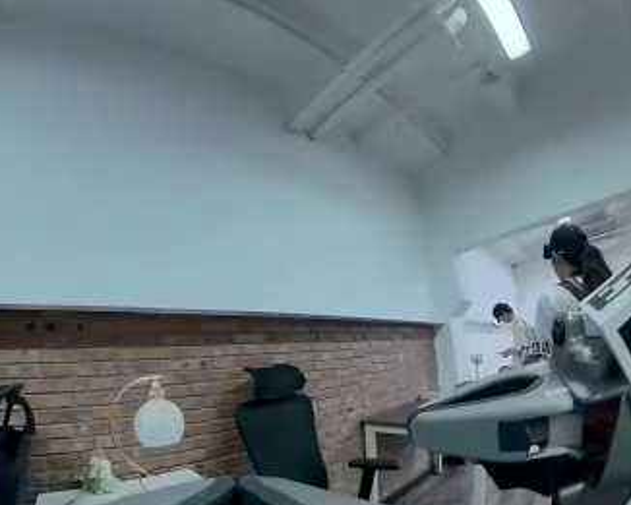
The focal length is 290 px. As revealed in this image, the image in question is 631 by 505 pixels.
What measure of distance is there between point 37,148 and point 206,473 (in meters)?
1.60

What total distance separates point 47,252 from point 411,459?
2.88 metres

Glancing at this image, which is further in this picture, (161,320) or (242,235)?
(242,235)

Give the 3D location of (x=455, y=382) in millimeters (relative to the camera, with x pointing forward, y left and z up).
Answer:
(2776, -1500, -1230)

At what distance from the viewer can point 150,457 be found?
0.82 metres

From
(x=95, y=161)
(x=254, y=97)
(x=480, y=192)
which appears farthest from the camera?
(x=480, y=192)

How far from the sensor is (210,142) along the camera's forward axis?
5.037 ft

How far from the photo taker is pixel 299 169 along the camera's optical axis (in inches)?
78.96

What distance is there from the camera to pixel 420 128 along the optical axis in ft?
9.59

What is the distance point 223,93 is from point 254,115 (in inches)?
9.33

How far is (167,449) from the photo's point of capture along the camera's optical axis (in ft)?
2.90

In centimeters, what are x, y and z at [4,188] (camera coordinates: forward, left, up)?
(73.0, 109.5, 33.6)

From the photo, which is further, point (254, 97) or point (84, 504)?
point (254, 97)

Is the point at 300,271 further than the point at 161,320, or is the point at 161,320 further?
the point at 300,271

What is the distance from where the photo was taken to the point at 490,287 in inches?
151.27

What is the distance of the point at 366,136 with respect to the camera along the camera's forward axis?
2.85 m

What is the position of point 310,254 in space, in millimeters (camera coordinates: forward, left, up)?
(1767, 27, -10)

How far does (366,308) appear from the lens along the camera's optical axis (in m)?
2.00

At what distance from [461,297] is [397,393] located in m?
1.31

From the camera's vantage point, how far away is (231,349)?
1.30m

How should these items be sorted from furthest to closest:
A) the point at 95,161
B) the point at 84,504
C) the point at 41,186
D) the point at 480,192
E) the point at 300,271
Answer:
1. the point at 480,192
2. the point at 300,271
3. the point at 95,161
4. the point at 41,186
5. the point at 84,504

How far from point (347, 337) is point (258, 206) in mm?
1051

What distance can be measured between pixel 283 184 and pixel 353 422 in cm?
159.4
